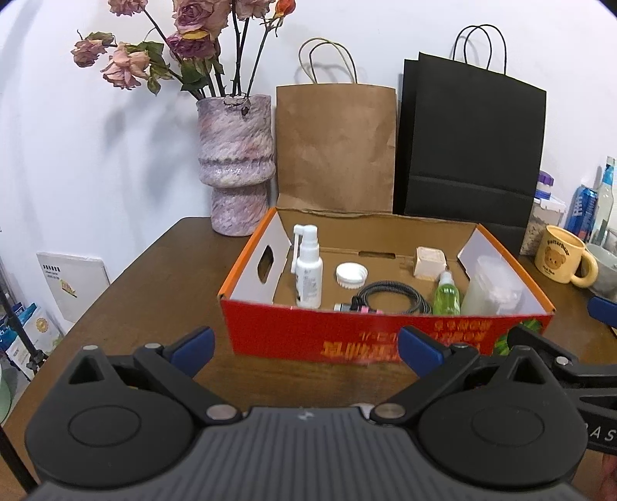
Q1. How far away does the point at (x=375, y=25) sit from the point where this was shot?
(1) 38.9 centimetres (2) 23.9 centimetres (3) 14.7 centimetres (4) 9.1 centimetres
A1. (1) 38.9 centimetres

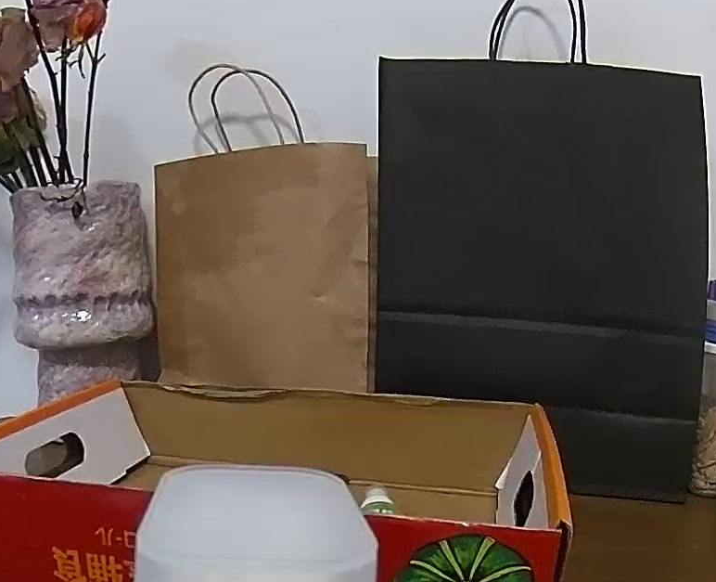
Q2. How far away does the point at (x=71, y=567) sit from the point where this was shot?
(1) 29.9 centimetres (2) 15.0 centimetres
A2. (1) 29.9 centimetres

